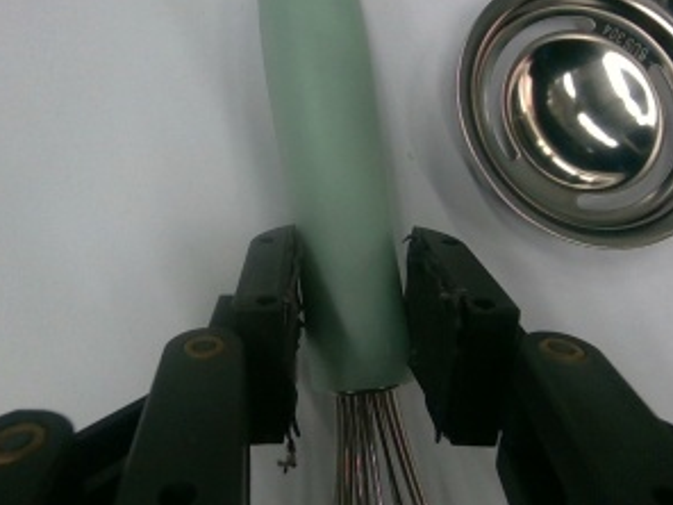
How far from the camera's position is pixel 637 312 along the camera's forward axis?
140mm

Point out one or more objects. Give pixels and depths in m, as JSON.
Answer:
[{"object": "pale green handle", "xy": [323, 121], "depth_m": 0.092}]

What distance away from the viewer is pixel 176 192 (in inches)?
4.77

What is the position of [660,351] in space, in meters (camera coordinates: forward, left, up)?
(0.140, -0.088, -0.027)

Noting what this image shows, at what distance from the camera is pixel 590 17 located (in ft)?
0.443

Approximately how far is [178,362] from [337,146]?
0.049 m

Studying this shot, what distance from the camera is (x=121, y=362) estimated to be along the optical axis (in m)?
0.116

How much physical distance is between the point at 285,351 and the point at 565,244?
0.312 feet

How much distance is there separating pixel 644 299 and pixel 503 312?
9.0cm

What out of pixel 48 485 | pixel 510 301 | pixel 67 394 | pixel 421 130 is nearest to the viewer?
pixel 48 485

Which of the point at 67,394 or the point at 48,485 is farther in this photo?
the point at 67,394

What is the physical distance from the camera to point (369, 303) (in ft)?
0.305

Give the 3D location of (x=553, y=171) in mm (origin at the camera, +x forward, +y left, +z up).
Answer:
(128, -55, 20)

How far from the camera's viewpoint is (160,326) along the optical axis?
11.8 centimetres

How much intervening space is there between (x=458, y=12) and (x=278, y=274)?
0.100 m

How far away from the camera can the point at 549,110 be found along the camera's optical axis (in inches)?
5.04

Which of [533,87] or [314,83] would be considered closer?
[314,83]

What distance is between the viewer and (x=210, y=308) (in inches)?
4.77
